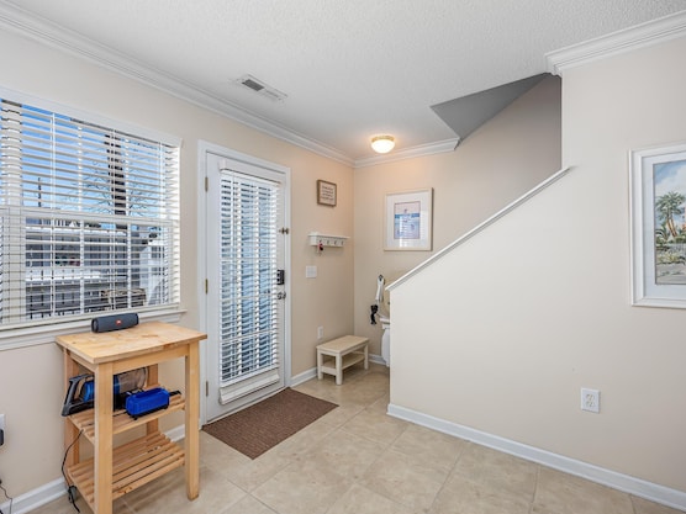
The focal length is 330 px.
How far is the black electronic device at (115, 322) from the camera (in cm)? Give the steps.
Opposite edges: (90, 326), (139, 319)
Real span ≈ 27.8 cm
Apparent span = √((139 - 90)² + (326 - 319)²) = 49 px
Distance = focal length · real span / apparent span = 330 · 27.8 / 49 = 187.2 cm
